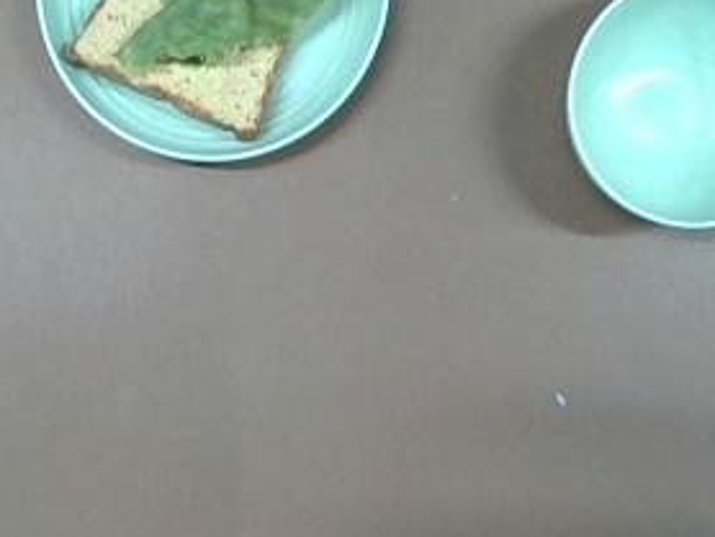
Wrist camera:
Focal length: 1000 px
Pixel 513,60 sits 60 centimeters from the camera.
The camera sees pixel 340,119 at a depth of 59 centimeters.
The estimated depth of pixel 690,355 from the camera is 60 centimeters.
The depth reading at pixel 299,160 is 59 centimeters.
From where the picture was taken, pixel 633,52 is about 58 centimeters away.
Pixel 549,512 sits 60 centimeters from the camera.
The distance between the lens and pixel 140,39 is 55 centimeters.
